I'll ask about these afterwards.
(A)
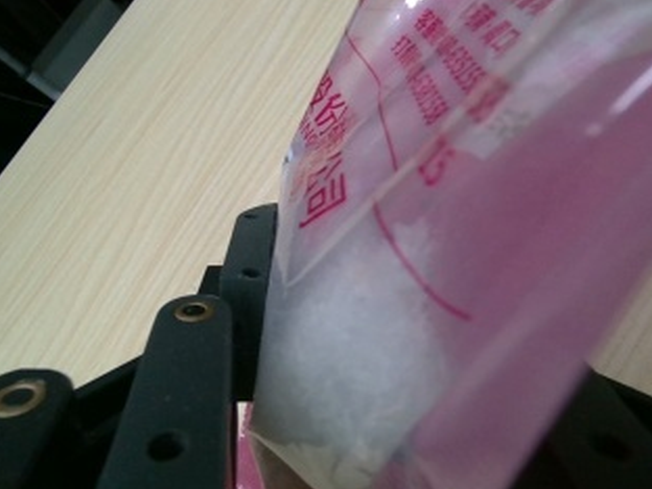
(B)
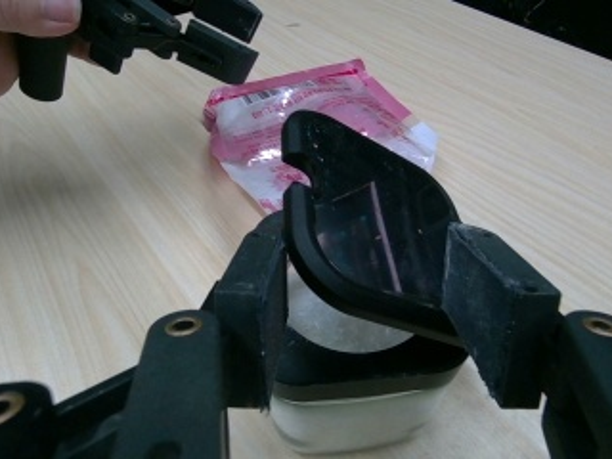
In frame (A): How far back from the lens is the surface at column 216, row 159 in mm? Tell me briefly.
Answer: About 237 millimeters.
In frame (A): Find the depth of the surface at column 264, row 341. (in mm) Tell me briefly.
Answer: 82 millimeters or so.
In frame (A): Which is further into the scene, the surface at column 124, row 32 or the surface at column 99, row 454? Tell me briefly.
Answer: My answer is the surface at column 124, row 32.
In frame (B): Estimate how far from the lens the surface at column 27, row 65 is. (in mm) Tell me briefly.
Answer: I'd say 246 millimeters.
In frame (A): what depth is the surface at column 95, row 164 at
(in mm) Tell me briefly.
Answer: 305 millimeters.
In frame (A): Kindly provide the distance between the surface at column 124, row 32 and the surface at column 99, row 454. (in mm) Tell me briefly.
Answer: They're about 421 millimeters apart.
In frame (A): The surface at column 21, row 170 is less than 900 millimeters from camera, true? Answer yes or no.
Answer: yes
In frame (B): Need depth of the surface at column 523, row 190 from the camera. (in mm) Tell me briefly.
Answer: That's 290 millimeters.
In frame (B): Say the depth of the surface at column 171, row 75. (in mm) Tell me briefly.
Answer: I'd say 410 millimeters.
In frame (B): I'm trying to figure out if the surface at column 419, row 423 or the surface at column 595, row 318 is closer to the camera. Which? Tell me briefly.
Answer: The surface at column 595, row 318 is in front.
